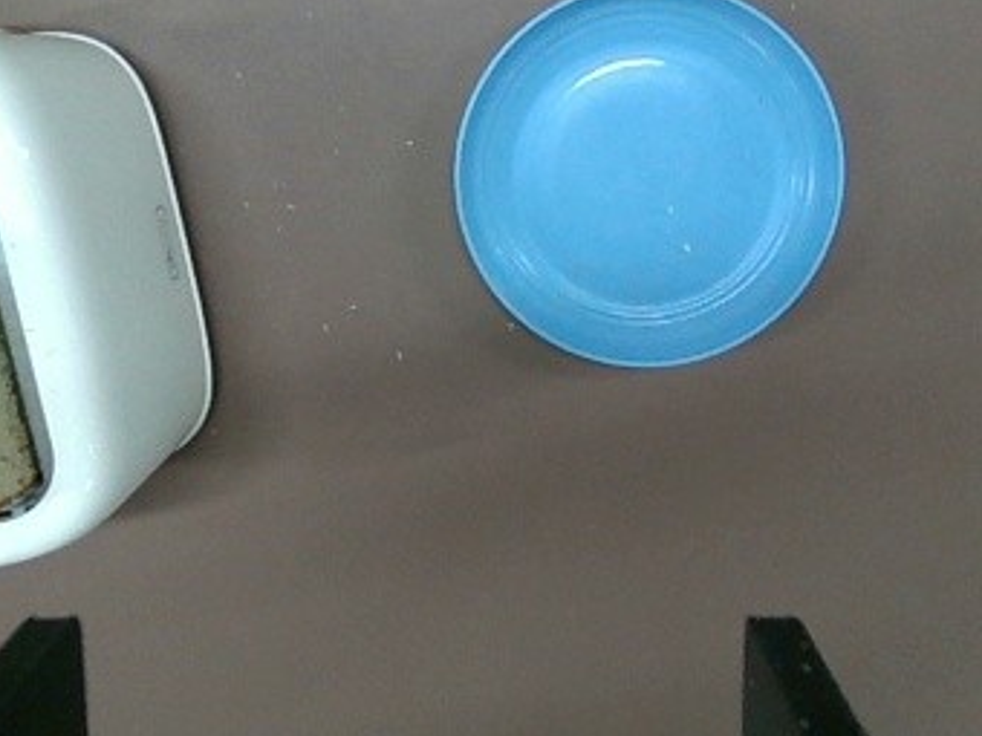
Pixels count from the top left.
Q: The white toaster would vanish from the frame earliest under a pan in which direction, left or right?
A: Right.
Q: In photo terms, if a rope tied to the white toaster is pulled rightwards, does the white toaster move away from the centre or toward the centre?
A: Toward the centre.
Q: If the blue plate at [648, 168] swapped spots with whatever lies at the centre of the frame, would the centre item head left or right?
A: Right.
